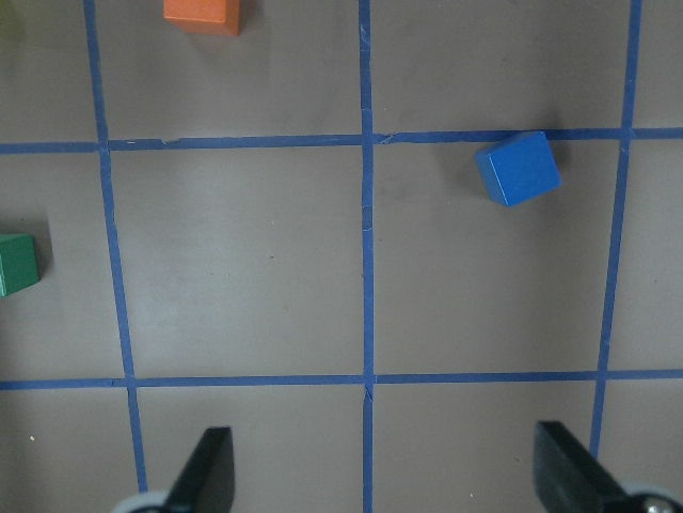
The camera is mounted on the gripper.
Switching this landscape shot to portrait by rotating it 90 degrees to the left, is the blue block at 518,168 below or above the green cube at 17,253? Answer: above
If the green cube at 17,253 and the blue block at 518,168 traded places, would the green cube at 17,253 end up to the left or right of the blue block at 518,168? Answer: right
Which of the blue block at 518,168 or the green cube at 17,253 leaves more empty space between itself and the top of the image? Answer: the green cube
